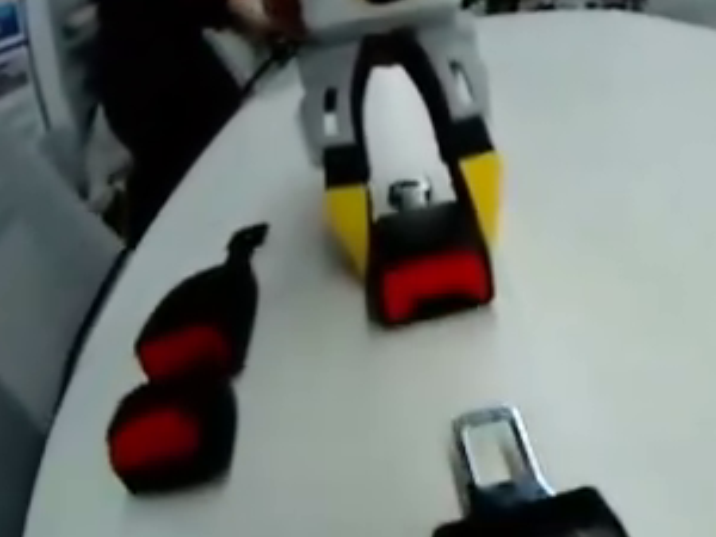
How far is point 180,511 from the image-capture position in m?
0.170

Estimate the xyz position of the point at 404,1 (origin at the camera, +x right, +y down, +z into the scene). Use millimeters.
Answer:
(11, -125, 213)

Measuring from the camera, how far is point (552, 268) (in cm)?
22.7

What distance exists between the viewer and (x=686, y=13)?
116.4cm

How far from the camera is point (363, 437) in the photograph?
0.571 feet

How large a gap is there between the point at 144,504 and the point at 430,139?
359mm

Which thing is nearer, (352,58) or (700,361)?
(700,361)

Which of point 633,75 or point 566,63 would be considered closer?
point 633,75

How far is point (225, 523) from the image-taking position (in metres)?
0.160

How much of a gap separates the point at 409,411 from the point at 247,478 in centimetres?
6.7

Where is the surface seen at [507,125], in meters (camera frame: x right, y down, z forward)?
(0.124, -0.132, 0.429)

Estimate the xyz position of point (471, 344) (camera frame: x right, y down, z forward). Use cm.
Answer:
(4.6, 3.1, 19.8)

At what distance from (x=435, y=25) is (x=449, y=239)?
0.389 ft

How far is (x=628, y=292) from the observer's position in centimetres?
19.8

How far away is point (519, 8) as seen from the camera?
4727 mm

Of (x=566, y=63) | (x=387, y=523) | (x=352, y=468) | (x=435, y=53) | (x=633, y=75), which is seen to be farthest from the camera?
(x=566, y=63)

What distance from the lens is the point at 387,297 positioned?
0.208m

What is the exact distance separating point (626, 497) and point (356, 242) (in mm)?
165

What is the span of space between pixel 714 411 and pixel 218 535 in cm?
18.1

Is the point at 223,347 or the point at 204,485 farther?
the point at 223,347

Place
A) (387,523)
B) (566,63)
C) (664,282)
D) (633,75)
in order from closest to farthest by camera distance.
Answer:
1. (387,523)
2. (664,282)
3. (633,75)
4. (566,63)

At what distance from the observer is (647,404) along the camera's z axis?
0.480 feet

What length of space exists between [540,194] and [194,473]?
9.67 inches
